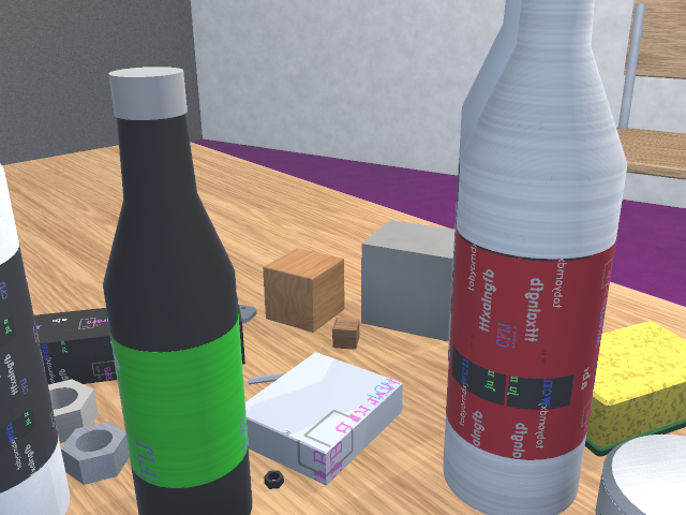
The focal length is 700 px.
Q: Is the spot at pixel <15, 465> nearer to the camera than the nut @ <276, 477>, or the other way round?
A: The spot at pixel <15, 465>
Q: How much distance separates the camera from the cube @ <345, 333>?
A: 528 millimetres
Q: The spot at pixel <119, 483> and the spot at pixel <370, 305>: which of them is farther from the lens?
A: The spot at pixel <370, 305>
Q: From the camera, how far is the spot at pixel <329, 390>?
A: 442 millimetres
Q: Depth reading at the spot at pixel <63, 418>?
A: 427 millimetres
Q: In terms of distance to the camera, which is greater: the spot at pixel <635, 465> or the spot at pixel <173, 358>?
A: The spot at pixel <635, 465>
